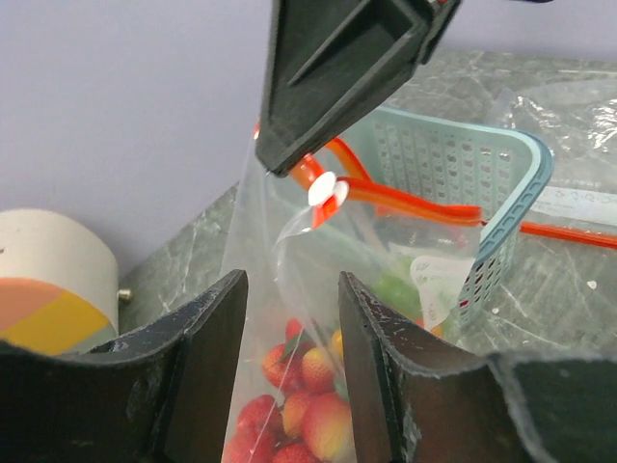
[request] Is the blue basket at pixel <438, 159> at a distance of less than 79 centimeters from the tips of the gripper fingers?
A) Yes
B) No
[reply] A) Yes
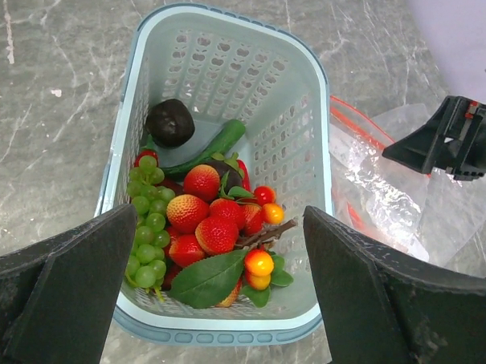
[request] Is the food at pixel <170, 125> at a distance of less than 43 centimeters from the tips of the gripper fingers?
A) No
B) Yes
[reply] B) Yes
